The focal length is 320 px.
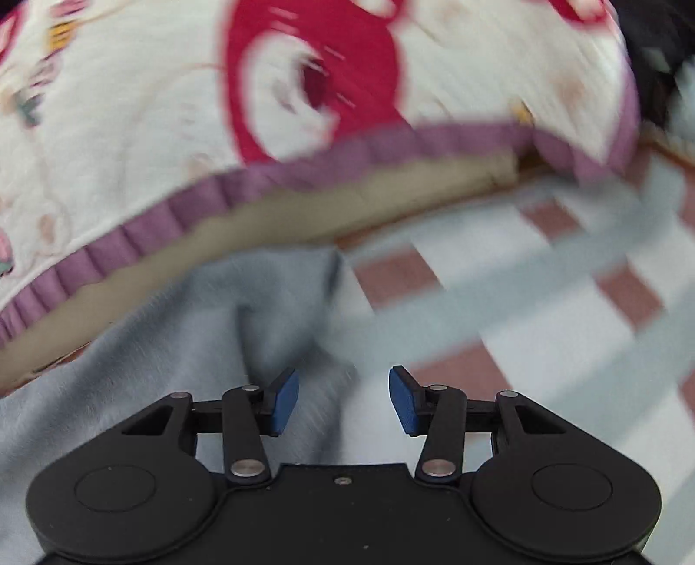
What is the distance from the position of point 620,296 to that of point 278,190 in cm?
35.2

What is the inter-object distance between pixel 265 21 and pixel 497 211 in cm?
32.0

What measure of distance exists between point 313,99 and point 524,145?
0.898 ft

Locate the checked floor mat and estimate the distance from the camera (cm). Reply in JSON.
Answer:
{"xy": [543, 313], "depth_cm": 24.4}

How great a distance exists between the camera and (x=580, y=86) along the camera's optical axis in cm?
22.2

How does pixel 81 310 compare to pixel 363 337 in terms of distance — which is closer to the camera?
pixel 363 337

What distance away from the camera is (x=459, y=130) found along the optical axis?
310mm

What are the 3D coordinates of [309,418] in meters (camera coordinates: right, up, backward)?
(-0.020, -0.079, -0.208)

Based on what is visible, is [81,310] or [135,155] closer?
[135,155]

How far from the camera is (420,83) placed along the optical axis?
0.867 ft

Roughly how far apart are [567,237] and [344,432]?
0.307m

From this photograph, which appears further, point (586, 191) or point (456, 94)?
point (586, 191)

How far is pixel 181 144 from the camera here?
0.249m

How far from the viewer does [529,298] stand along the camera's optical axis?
0.848ft

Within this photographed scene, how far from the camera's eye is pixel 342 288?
303 millimetres

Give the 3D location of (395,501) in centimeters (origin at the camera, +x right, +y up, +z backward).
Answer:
(1.0, -3.5, -4.9)

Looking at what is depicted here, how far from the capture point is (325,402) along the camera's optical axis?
0.711 feet

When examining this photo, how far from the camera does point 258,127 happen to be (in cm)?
25.2
